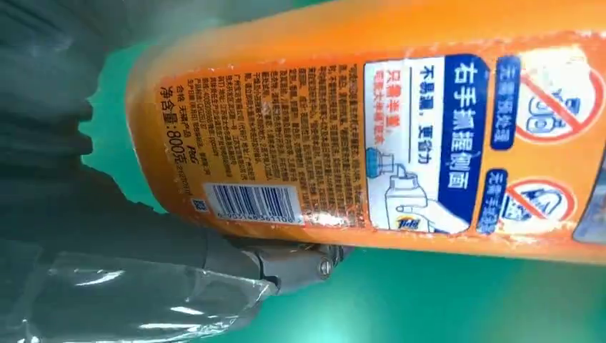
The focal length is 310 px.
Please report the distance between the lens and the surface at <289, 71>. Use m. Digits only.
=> 0.08
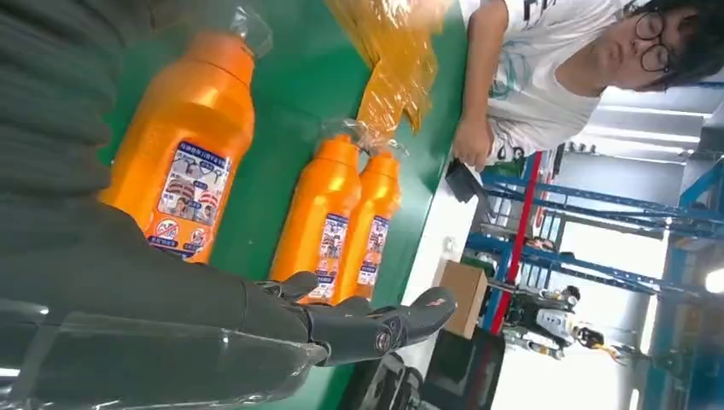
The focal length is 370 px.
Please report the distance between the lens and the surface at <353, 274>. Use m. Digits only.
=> 0.50
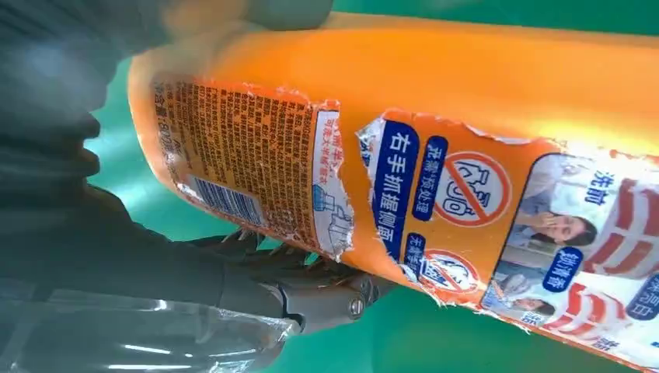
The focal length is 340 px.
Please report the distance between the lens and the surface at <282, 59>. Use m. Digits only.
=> 0.09
